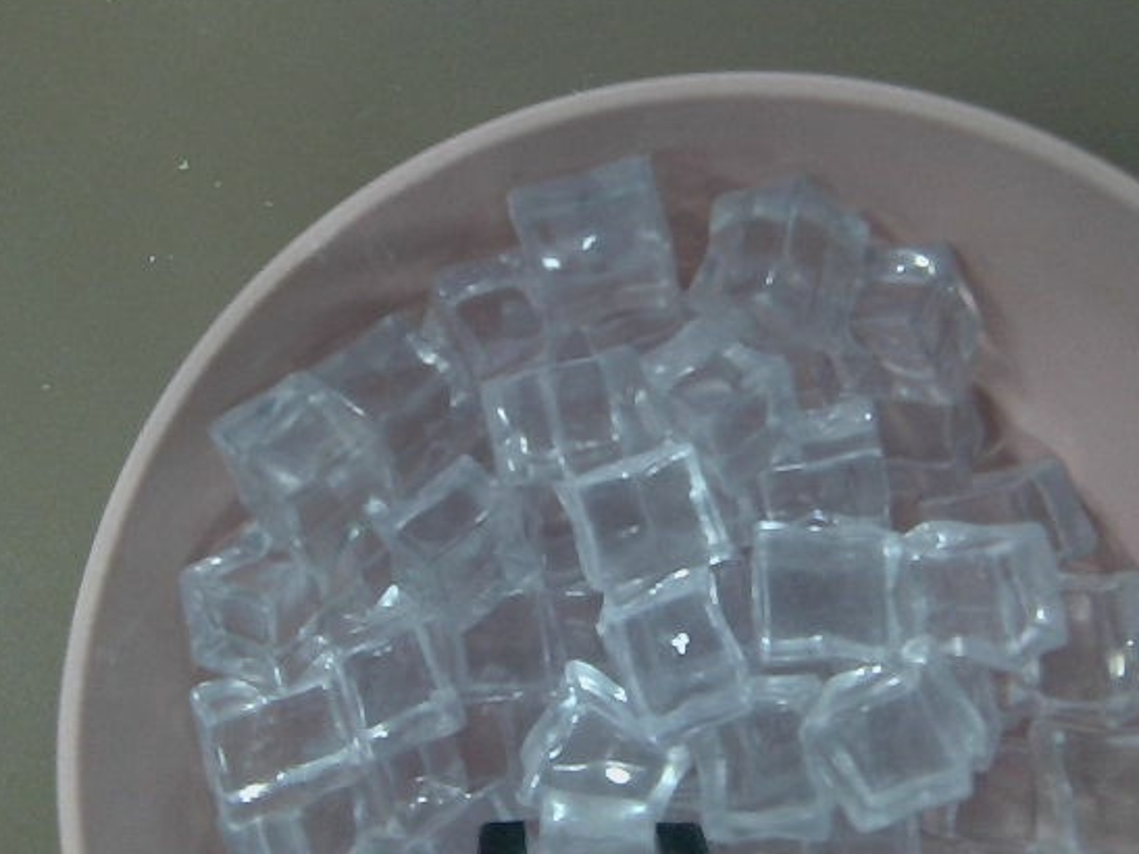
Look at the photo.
The direct distance between the pink bowl at 1075,255 and the ice at 644,515 works out to eight centimetres.
